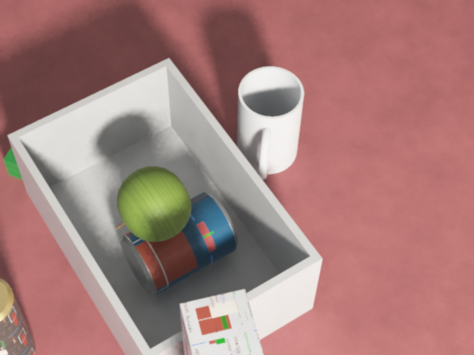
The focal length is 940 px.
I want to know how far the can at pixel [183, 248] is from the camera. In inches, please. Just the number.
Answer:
39.2
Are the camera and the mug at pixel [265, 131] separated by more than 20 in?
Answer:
yes
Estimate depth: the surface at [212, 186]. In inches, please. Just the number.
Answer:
43.9
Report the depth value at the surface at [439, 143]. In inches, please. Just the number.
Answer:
45.5
